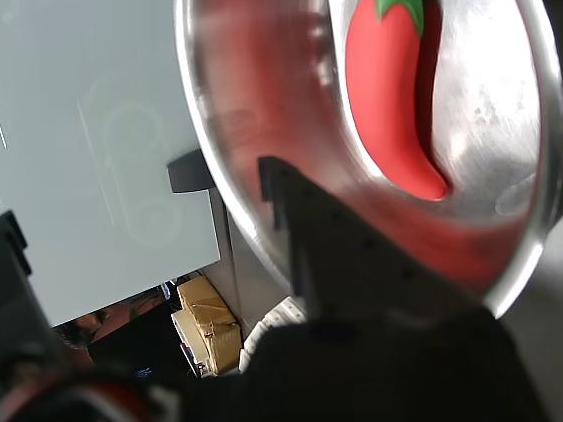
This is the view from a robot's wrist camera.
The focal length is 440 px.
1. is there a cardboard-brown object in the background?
yes, there is
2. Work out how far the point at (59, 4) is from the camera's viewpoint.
about 36.0 cm
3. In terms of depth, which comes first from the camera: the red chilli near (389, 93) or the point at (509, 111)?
the point at (509, 111)
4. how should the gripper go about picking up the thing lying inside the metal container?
come in from above, close gently around its middle and lift it clear of the rim.
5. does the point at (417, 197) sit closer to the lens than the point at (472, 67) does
no
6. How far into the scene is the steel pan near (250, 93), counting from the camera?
about 25.0 cm
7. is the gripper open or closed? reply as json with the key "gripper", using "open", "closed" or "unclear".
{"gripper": "unclear"}
